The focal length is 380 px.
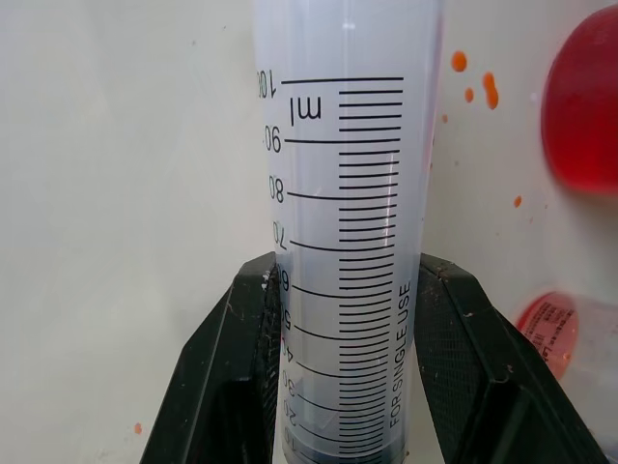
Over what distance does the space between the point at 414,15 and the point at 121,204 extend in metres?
0.082

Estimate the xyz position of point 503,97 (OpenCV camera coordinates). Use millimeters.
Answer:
(88, -61, 167)

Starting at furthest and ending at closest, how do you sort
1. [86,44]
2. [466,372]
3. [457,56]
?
[457,56], [86,44], [466,372]

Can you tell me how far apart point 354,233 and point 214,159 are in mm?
50

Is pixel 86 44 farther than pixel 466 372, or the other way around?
pixel 86 44

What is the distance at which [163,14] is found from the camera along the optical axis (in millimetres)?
96

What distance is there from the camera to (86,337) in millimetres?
102

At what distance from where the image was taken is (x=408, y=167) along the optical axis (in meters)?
0.076

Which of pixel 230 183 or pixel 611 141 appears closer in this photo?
pixel 230 183

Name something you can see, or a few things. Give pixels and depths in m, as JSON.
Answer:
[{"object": "barrel", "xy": [343, 242], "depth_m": 0.077}]

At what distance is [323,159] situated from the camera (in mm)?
72

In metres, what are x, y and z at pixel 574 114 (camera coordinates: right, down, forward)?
(0.114, -0.051, 0.160)

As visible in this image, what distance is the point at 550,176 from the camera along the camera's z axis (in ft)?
0.636

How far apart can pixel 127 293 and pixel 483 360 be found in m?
0.088

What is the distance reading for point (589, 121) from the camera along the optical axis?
0.511ft

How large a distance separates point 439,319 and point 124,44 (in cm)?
9.8

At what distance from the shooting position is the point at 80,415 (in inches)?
4.10

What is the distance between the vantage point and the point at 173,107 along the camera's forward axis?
0.101 meters
